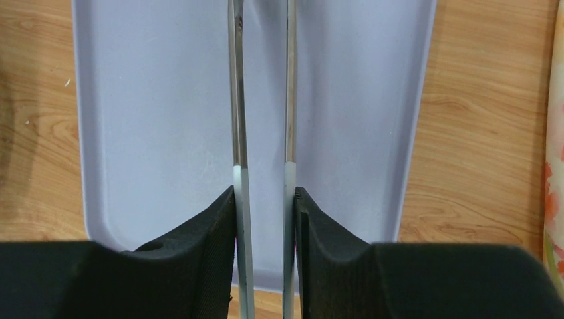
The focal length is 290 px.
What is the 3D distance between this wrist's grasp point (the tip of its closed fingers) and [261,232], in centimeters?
6.7

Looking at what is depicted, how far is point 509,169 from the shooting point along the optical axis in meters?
0.18

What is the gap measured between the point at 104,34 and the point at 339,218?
0.671 ft

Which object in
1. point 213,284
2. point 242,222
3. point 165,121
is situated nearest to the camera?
point 213,284

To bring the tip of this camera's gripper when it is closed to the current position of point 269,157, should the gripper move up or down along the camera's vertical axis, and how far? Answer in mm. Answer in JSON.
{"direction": "up", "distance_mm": 20}

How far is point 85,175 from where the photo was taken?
0.21 metres

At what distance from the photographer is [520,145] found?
0.18 meters

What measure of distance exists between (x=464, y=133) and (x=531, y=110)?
0.04 meters

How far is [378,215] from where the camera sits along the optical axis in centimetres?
19.4

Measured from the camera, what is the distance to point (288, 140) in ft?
0.62

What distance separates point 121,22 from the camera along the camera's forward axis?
0.19 m

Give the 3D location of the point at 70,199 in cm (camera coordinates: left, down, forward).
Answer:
(16.5, 3.2, 22.3)

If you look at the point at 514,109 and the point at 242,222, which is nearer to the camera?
the point at 242,222

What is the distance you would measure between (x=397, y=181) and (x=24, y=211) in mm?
288

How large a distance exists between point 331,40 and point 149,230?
18.7cm

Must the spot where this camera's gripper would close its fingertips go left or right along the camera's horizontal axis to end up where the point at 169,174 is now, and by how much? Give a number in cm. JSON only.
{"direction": "left", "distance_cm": 7.4}

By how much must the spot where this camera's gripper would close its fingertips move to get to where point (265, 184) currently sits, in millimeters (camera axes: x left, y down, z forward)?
(4, -1, 51)

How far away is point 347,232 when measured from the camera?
90 mm

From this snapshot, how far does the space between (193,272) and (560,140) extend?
206mm

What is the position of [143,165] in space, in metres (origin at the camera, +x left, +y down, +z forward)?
(0.099, 0.006, 0.208)

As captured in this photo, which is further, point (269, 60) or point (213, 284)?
point (269, 60)

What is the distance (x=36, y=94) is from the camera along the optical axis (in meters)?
0.21

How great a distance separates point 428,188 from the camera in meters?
0.19

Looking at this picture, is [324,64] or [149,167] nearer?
[324,64]

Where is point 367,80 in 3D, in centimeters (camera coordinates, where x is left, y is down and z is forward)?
(-5.5, -4.8, 17.9)

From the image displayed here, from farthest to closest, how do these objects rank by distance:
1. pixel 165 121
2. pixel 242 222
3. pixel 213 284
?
pixel 165 121, pixel 242 222, pixel 213 284
